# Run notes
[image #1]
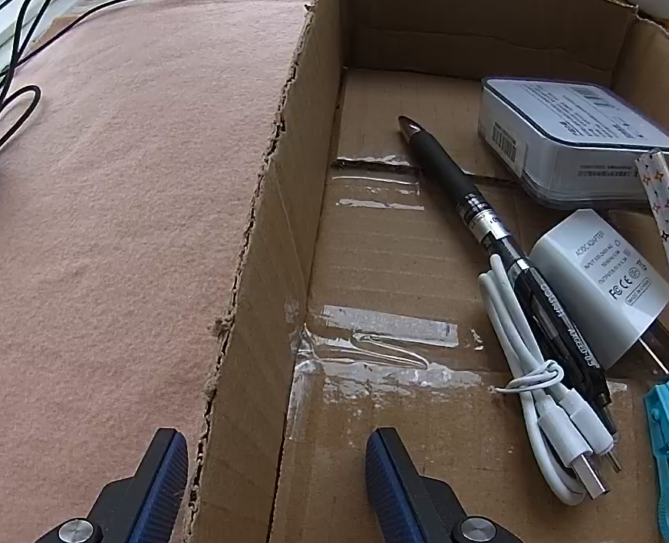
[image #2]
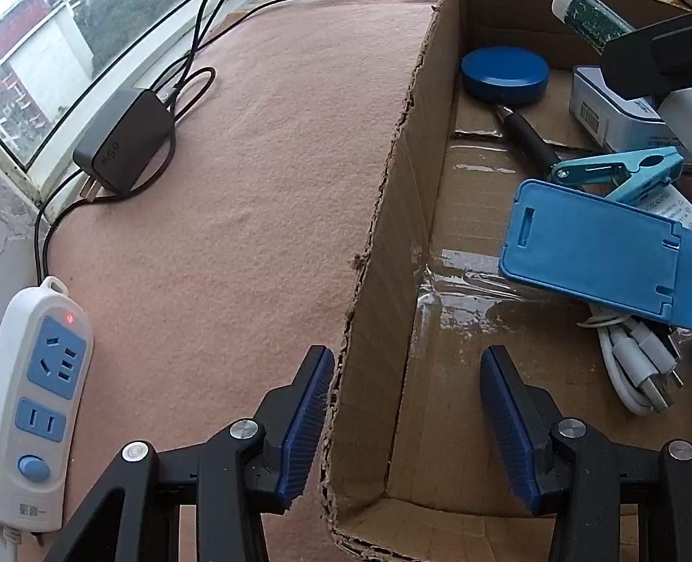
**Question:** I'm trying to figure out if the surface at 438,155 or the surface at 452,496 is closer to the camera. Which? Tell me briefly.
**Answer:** The surface at 452,496, I think.

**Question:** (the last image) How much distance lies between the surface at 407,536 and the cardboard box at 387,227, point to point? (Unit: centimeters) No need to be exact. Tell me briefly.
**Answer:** Around 8cm.

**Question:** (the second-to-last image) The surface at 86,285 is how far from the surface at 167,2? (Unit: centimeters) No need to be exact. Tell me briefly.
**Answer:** Estimated: 27cm.

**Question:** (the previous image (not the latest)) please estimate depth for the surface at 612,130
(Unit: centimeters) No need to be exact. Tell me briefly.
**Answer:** Looks like 15cm.

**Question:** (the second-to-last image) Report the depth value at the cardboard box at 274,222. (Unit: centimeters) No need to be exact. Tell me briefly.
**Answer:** Around 11cm.

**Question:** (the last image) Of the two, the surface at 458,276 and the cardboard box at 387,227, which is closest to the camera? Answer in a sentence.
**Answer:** The cardboard box at 387,227 is in front.

